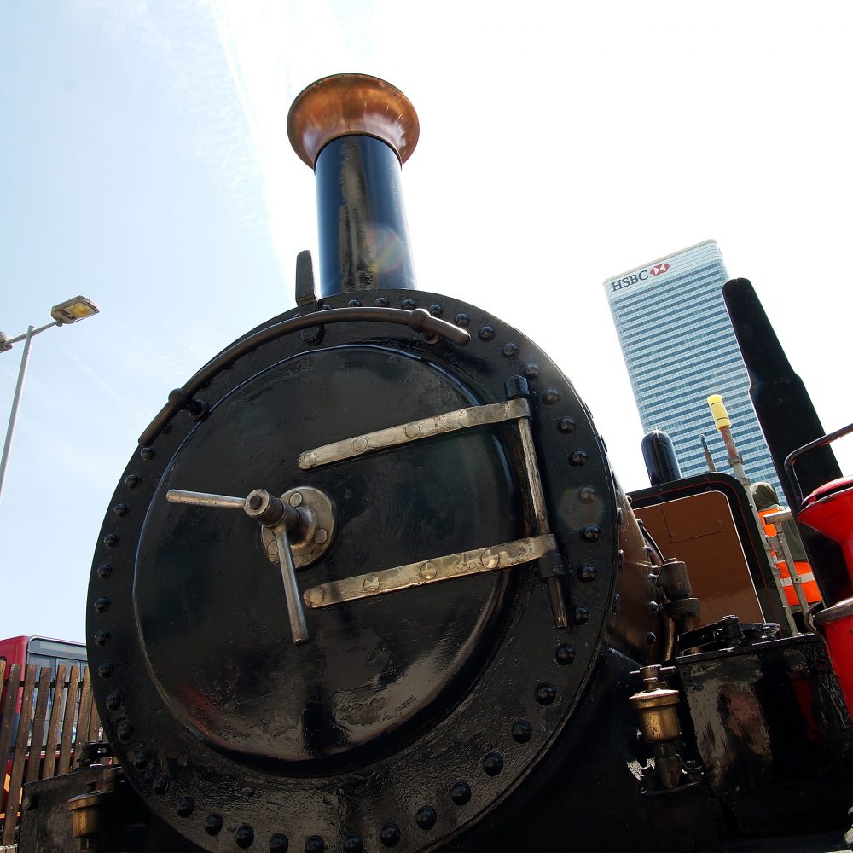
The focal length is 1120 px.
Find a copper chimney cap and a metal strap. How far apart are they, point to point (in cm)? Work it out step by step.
Copper chimney cap: at (351, 115), depth ≈ 398.4 cm
Metal strap: at (432, 571), depth ≈ 266.4 cm
Offset across the image ≈ 147.8 cm
Depth offset = 398.4 - 266.4 = 132.0 cm
Straight-line distance = √(offset across the image² + depth offset²) = √(147.8² + 132.0²) = 198.2 cm
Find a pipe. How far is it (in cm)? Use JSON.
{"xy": [357, 178], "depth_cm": 383.4}
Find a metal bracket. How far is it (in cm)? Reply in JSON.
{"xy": [307, 296], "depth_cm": 312.6}
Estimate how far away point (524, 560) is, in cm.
263.7
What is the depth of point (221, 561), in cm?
286.8
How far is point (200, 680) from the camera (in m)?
2.798
